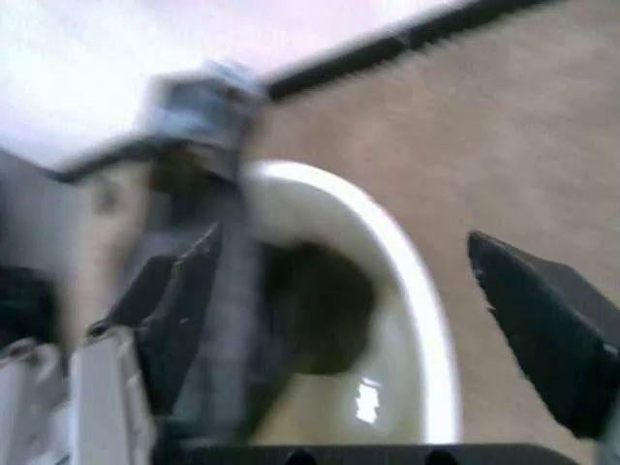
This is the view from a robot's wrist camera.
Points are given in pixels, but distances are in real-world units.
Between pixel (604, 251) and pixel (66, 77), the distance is 80.9 centimetres.
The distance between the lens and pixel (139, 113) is 60.7 centimetres.
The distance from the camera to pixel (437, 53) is 51.4 centimetres.
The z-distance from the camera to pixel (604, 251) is 39.1 centimetres.
